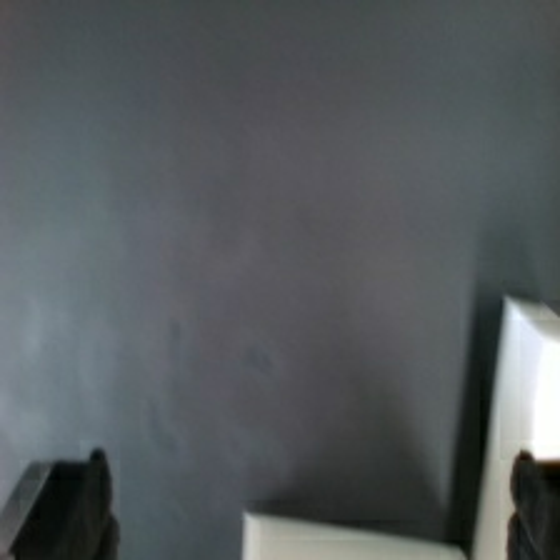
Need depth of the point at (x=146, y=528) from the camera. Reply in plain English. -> About 23.3 centimetres from the camera.
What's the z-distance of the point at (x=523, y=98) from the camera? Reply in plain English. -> 20.7 centimetres.
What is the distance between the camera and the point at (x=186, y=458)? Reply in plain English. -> About 22.8 centimetres.
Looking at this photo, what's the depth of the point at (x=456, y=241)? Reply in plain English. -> It's roughly 21.5 centimetres from the lens.
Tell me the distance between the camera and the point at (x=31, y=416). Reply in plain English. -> 22.1 centimetres from the camera.
